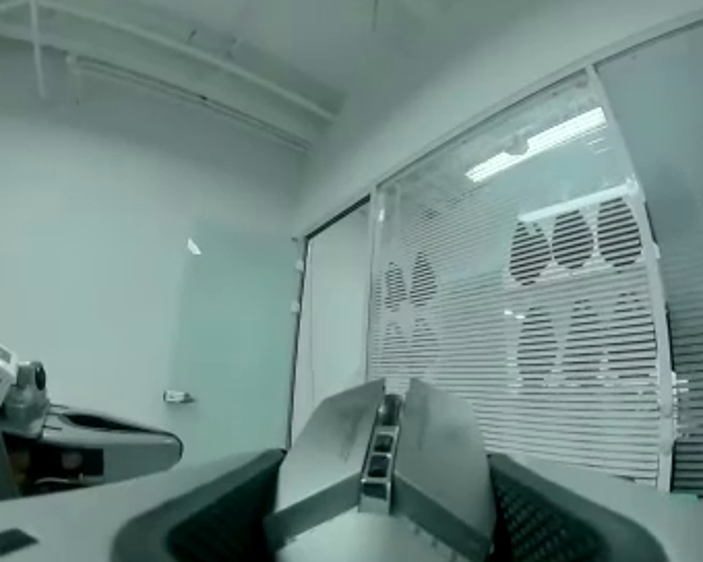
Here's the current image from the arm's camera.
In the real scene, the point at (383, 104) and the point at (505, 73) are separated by 0.936m, point to point.
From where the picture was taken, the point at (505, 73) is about 1.153m away.
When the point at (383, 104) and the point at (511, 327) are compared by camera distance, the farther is the point at (383, 104).
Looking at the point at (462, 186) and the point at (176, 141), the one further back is the point at (176, 141).
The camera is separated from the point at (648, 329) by 0.610m.
